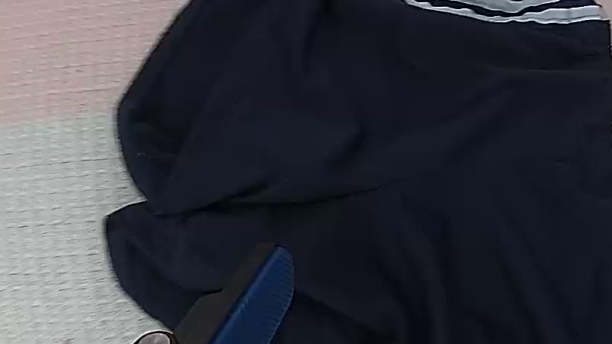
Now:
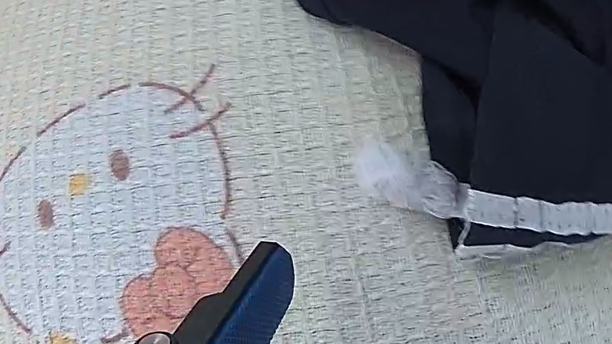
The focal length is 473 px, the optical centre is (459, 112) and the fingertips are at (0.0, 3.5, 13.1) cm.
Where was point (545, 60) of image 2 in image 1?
out of view
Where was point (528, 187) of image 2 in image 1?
out of view
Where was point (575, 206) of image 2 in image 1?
out of view
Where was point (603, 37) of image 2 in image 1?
[395, 319]
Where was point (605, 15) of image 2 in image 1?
[401, 292]
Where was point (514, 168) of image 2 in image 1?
out of view
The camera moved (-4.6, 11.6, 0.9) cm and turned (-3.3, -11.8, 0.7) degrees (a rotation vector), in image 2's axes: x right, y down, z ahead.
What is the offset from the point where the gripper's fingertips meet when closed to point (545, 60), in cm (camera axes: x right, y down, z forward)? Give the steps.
Match in image 1: out of view, so can't triangulate
Depth ≈ 16.9 cm
Right of the camera = (x - centre x) · depth / focal length = (545 - 459) · 16.9 / 473 = 3.1 cm
Down from the camera = (y - centre y) · depth / focal length = (60 - 112) · 16.9 / 473 = -1.9 cm
From the fingertips = (right, down, depth) - fingertips = (3.1, -1.9, 16.9) - (0.0, 3.5, 13.1) = (3.1, -5.4, 3.8) cm
Is that point where the fingertips would close? no
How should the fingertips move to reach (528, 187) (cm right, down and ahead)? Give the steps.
Match in image 1: out of view, so can't triangulate
Depth ≈ 14.4 cm
Right of the camera = (x - centre x) · depth / focal length = (528 - 459) · 14.4 / 473 = 2.1 cm
Down from the camera = (y - centre y) · depth / focal length = (187 - 112) · 14.4 / 473 = 2.3 cm
From the fingertips = (right, down, depth) - fingertips = (2.1, 2.3, 14.4) - (0.0, 3.5, 13.1) = (2.1, -1.2, 1.3) cm
Is that point where the fingertips would close? no
